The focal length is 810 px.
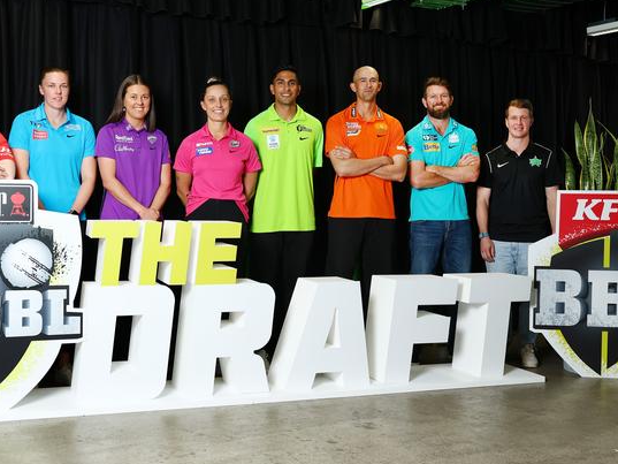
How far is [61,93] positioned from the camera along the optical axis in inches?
178

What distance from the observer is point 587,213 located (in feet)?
15.3

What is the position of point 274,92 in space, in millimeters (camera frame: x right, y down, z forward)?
(-221, -893, 5162)

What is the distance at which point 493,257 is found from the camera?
17.1 feet

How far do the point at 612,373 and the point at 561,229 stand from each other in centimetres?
86

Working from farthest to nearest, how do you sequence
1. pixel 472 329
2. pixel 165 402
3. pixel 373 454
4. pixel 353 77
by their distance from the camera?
pixel 353 77, pixel 472 329, pixel 165 402, pixel 373 454

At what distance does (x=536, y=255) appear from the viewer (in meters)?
4.65

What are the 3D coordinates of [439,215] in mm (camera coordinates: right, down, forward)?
(824, -103, 5141)

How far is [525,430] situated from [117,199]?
8.34 feet

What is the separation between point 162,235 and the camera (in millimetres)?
4116

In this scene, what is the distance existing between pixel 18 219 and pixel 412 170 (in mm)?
2509

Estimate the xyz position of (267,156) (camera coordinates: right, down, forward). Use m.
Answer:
(-0.26, -0.47, 4.99)

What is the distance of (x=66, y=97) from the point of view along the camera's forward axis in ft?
15.0

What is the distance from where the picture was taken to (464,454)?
3.22 m

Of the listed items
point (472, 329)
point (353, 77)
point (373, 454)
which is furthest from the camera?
point (353, 77)

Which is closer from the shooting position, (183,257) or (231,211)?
(183,257)

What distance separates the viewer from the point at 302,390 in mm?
4049

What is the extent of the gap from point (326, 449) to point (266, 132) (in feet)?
7.63

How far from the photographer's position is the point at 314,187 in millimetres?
5825

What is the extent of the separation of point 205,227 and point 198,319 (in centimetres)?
45

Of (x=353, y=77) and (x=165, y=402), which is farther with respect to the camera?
(x=353, y=77)

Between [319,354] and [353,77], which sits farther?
[353,77]

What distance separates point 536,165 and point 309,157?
1.44 m
